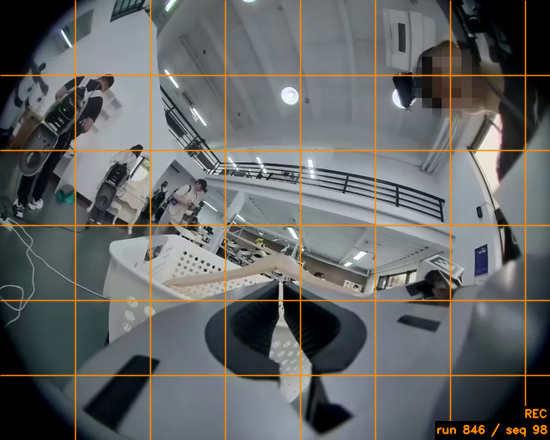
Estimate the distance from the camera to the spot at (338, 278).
Around 5.54 m

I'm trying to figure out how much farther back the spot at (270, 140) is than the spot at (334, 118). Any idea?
Around 1.05 m

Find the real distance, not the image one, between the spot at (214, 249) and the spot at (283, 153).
Around 3.79 m

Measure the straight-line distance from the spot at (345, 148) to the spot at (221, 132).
Around 5.16 m

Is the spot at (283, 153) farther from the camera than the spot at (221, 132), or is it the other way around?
The spot at (221, 132)

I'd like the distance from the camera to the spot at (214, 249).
Around 3.16 m

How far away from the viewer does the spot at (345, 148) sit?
Around 3.40 m

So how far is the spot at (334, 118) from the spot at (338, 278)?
Around 6.63 m

